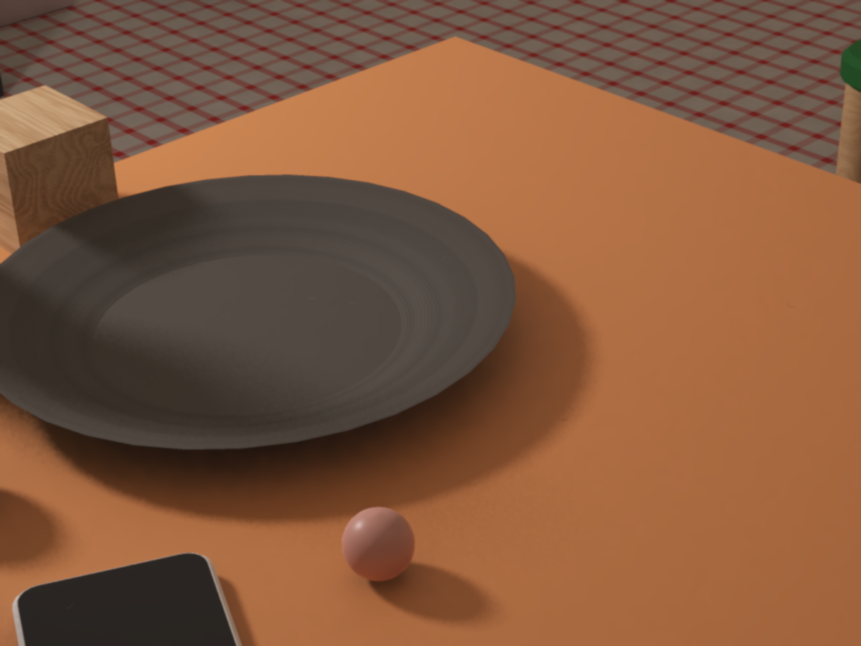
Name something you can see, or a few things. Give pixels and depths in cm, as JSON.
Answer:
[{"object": "plate", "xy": [247, 311], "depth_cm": 76.2}, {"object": "ball", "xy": [378, 543], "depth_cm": 58.8}]

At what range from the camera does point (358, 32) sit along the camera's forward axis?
286.3 cm

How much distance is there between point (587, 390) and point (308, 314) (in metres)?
0.135

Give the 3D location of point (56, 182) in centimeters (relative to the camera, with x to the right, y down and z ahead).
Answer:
(-18.1, -6.8, 81.5)

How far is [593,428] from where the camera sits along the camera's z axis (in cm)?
68.3

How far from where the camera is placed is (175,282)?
0.787 m

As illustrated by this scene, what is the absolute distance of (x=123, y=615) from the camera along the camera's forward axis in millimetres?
579

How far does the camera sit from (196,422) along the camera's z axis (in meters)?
0.679

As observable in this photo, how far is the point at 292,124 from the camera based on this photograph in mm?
949

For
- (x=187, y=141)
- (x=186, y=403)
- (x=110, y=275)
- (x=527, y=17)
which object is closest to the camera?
(x=186, y=403)

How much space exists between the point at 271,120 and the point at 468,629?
0.445 metres

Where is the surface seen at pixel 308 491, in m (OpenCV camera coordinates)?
(-0.047, 0.065, 0.651)

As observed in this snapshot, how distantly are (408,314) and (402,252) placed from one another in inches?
1.89

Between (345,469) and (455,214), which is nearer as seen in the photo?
(345,469)

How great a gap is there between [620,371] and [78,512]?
23.4cm

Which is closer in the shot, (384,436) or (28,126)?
(384,436)

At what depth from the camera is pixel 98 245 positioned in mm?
798

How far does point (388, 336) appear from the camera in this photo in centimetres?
74.1
